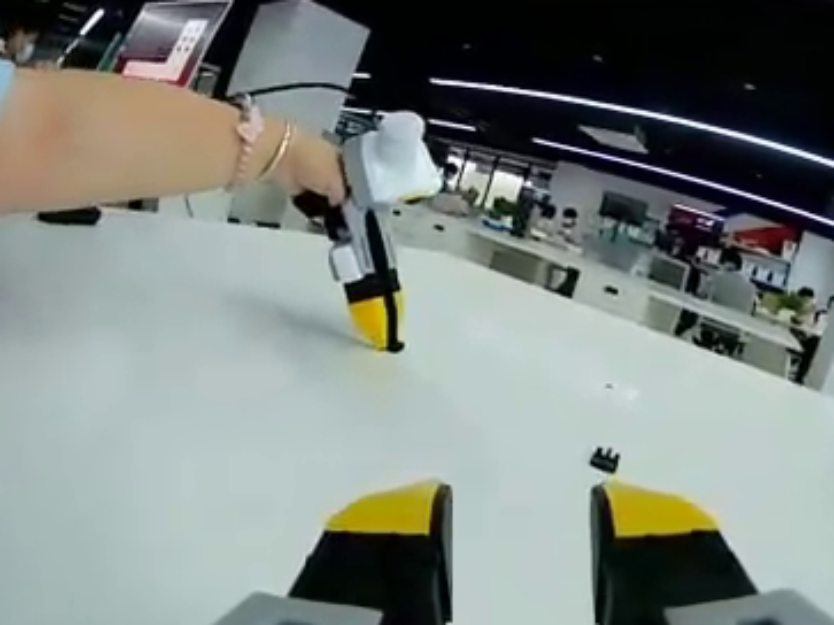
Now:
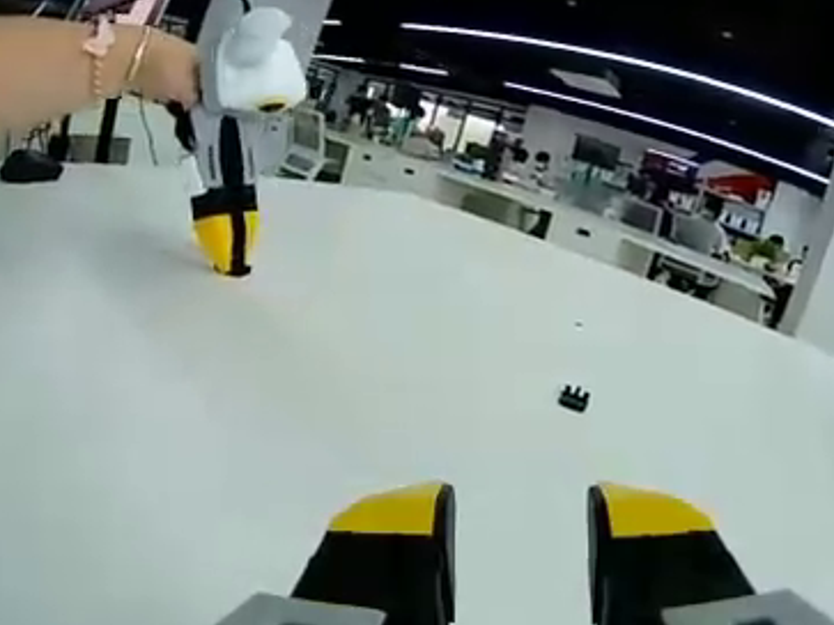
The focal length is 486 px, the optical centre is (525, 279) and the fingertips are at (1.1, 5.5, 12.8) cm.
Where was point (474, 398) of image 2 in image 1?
[506, 456]
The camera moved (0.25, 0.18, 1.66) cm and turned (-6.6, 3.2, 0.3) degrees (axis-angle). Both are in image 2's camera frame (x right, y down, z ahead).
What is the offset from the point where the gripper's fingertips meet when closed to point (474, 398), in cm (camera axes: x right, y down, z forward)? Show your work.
Same point in image 1: (506, 456)
Lens distortion: small
Without the rotation = (506, 456) rotated by (6.6, -3.2, -0.3) degrees = (481, 396)
Shift in x = 481 - 474 = 7 px, too small to triangulate
Depth ≈ 29.7 cm
Right of the camera ≈ -3.2 cm
Down from the camera ≈ 7.5 cm
Offset = (right, down, depth) - fingertips = (-3.2, 7.5, 29.7) - (1.1, 5.5, 12.8) = (-4.3, 2.0, 16.9) cm
Is that point where the fingertips would close? no
